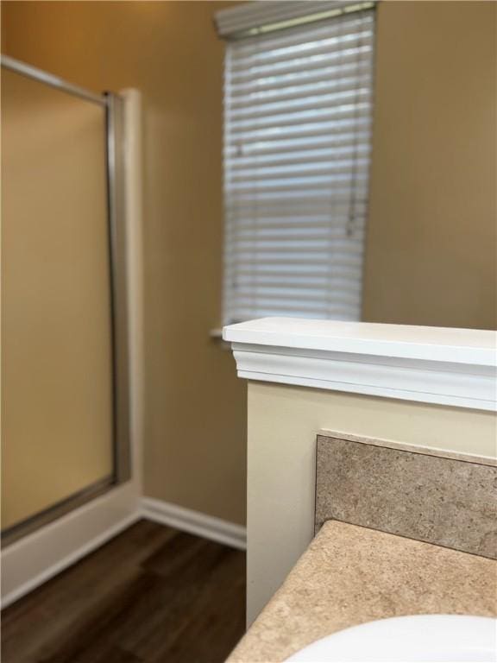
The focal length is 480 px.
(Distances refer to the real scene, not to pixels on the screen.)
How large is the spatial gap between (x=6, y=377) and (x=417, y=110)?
1.56 metres

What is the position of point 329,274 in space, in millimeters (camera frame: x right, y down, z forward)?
(283, -198, 1697)

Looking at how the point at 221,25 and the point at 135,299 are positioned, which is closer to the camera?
the point at 221,25

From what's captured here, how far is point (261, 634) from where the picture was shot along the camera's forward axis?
17.5 inches

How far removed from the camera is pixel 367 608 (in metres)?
0.48

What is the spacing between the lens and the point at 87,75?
208 cm

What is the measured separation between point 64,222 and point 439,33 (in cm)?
135

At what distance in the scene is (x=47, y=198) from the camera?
5.55 ft

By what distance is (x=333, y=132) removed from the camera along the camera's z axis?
63.9 inches

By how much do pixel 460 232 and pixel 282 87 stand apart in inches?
31.3

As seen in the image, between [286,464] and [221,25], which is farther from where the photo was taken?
[221,25]

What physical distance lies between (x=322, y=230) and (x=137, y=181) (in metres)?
0.82

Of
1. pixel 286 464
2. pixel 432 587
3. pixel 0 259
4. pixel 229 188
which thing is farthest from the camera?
pixel 229 188

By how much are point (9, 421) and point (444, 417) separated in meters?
1.51

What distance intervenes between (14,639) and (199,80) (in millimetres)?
1954

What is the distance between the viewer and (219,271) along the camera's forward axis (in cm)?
188

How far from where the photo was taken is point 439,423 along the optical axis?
573 mm

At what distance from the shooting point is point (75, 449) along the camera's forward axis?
1897 mm

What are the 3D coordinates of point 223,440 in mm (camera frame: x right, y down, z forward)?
(-99, 438, 1939)

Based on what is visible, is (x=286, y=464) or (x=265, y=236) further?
(x=265, y=236)

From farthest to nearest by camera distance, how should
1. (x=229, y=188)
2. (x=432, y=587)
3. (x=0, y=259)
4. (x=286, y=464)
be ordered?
(x=229, y=188) > (x=0, y=259) > (x=286, y=464) > (x=432, y=587)

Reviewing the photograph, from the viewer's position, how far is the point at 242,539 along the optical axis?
6.29ft

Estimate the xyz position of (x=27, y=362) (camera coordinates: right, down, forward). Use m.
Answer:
(-0.77, 0.11, 1.68)
